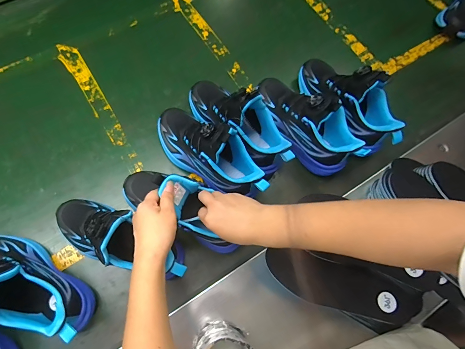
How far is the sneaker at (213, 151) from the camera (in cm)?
48.3
